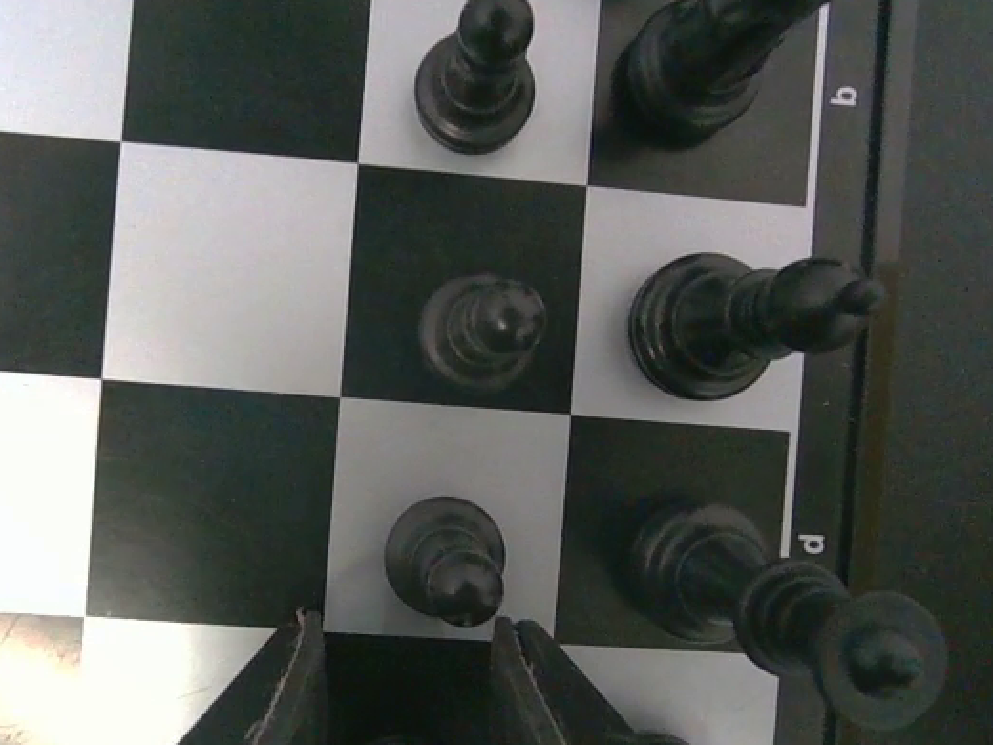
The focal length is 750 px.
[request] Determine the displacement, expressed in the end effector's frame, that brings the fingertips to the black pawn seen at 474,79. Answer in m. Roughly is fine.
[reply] 0.01 right, 0.07 up and 0.03 forward
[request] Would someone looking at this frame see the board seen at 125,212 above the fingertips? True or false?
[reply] True
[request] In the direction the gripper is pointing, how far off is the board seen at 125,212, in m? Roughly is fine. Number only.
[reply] 0.03
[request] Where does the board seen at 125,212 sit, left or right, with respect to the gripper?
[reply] left
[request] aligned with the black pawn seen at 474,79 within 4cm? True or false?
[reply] False
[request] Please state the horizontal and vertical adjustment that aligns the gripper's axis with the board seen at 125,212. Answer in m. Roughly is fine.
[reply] 0.04 left and 0.05 up
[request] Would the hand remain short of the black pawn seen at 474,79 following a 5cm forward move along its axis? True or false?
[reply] False
